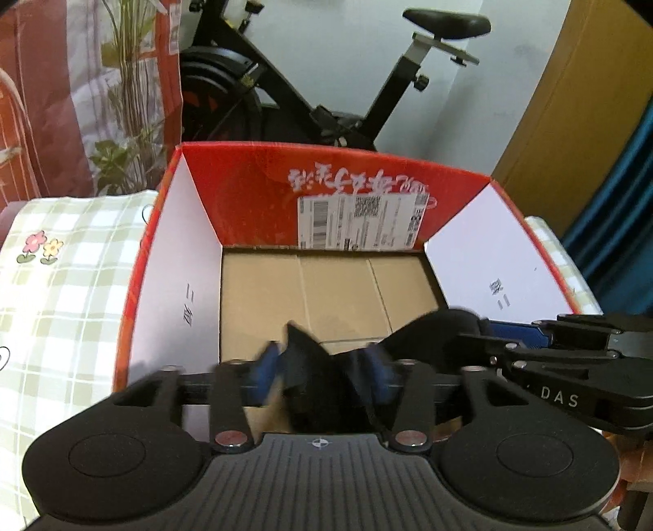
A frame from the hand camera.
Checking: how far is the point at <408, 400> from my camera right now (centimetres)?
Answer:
7.5 cm
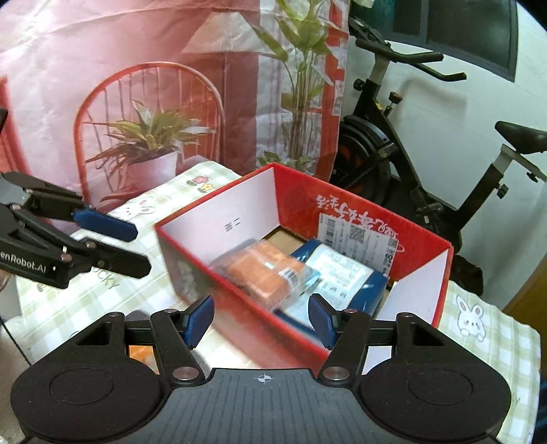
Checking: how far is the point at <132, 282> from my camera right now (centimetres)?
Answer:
37.4 cm
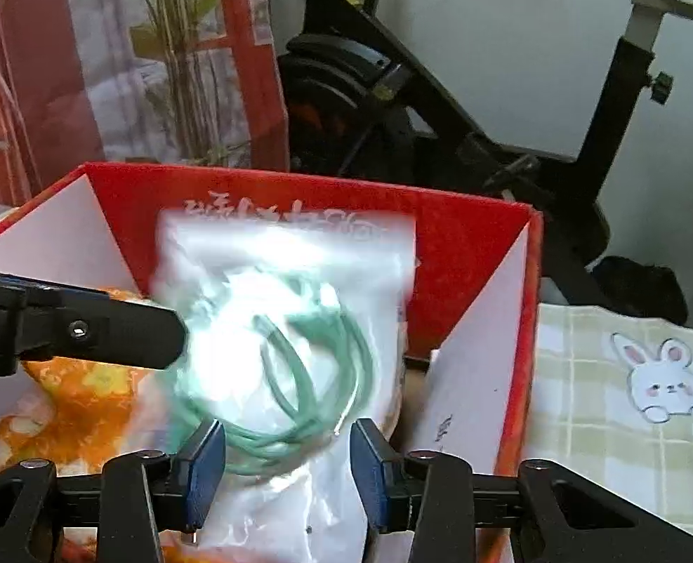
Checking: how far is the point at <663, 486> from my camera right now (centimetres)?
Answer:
25.3 cm
